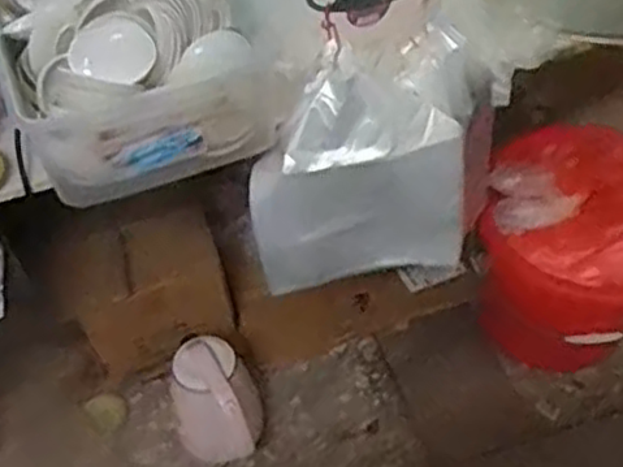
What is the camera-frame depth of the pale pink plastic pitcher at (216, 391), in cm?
154.8
